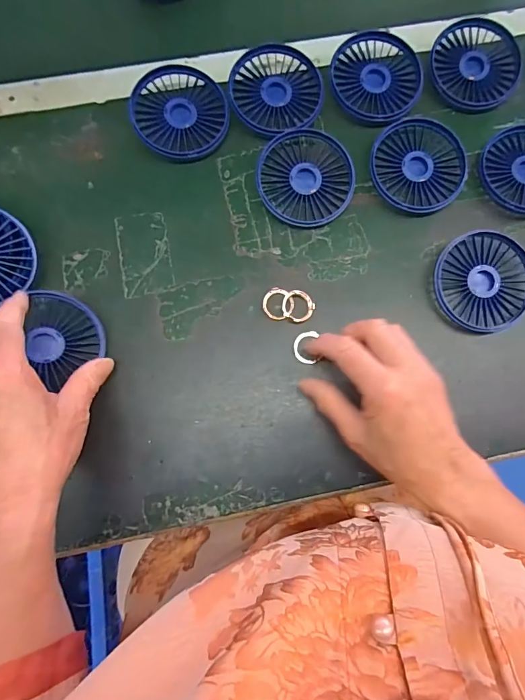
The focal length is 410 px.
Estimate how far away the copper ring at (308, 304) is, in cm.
35.9
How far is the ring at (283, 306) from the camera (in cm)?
36.0
